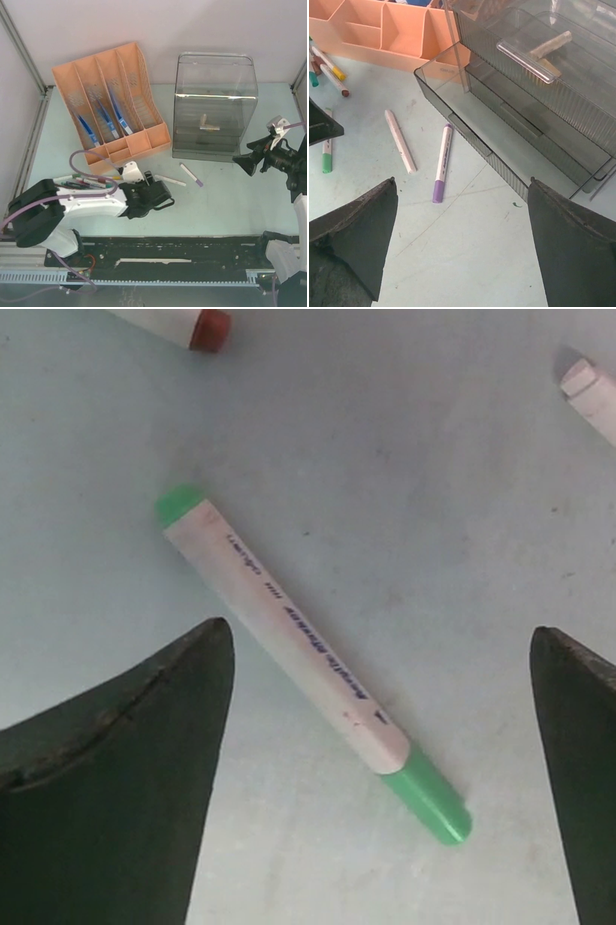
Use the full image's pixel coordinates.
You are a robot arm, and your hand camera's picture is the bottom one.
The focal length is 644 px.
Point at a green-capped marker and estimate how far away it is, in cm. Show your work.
Location: (308, 660)
Edge pixels: (167, 494), (464, 840)
Size in pixels = √((464 - 167)² + (840 - 494)²) = 456 px
Physical size ≈ 12.6 cm
Distance = focal length × physical size / size in pixels = 644 × 12.6 / 456 = 17.8 cm
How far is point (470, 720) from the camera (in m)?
0.187
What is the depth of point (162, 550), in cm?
16.2
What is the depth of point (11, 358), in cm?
14.9
